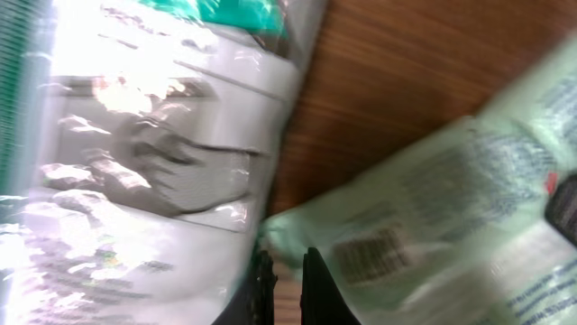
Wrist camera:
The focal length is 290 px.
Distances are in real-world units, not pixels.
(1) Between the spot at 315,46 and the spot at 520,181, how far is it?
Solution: 9.1 centimetres
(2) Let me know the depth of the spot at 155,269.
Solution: 7.9 centimetres
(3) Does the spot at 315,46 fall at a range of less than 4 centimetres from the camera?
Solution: nope
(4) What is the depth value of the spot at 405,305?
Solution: 10.7 centimetres
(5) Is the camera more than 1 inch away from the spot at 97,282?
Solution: yep
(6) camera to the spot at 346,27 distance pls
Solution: 8.9 centimetres
